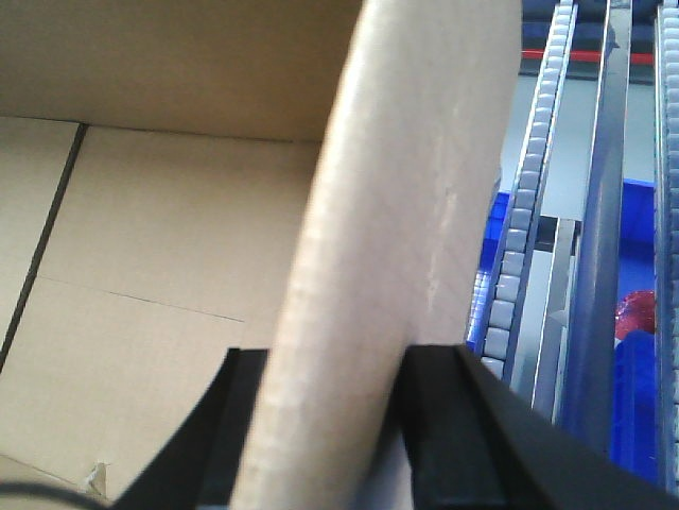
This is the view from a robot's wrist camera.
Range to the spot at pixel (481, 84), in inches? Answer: around 6.2 in
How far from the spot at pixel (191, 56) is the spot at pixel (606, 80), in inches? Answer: around 27.2 in
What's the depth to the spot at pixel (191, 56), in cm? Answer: around 27.8 cm
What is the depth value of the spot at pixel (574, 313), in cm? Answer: around 50.5 cm
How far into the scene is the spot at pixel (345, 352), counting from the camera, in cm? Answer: around 7.6 cm
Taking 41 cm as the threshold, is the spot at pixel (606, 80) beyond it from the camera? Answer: yep
